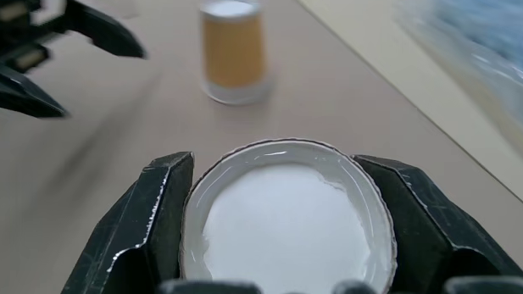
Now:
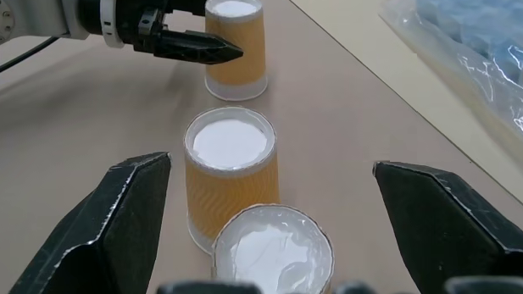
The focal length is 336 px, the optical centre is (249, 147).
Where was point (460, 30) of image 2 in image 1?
[478, 30]
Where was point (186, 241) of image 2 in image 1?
hidden
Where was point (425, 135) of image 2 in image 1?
[434, 142]
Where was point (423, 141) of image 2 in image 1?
[431, 148]
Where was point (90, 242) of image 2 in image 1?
on the gripper
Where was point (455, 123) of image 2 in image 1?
[468, 128]
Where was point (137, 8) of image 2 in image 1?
moved
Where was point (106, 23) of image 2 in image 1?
moved
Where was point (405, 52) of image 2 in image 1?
[418, 54]
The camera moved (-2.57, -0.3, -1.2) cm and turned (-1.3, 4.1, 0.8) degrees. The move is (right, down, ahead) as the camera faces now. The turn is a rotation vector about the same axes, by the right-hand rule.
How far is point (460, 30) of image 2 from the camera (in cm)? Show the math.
Same point in image 1: (478, 30)
Lens distortion: small
Without the rotation = (478, 30) rotated by (1.3, -4.1, -0.8) degrees = (444, 24)
Disparity in x = 444 - 460 = -16 px
Pixels from centre = 444 - 249 = 195 px
Depth = (focal length · move right - pixels from centre · move ahead) / disparity = (336 · (-2.57) - 195 · (-1.2)) / (-16) = (-863.52 - (-234)) / (-16) = -629.52 / (-16) = 39.3 cm
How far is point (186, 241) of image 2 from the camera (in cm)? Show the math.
Same point in image 1: hidden, so can't triangulate
Depth by eye ≈ 24.2 cm
